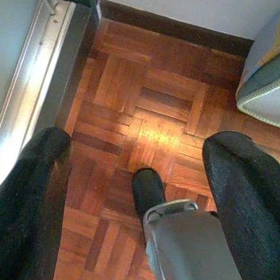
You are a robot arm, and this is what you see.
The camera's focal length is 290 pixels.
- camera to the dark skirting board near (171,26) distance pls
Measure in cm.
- About 64.5 centimeters.
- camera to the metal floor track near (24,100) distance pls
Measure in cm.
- About 55.3 centimeters.
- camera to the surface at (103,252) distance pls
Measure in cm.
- About 65.0 centimeters.
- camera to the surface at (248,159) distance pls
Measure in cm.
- About 7.8 centimeters.
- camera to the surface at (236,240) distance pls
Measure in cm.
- About 8.5 centimeters.
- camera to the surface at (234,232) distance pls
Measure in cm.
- About 8.6 centimeters.
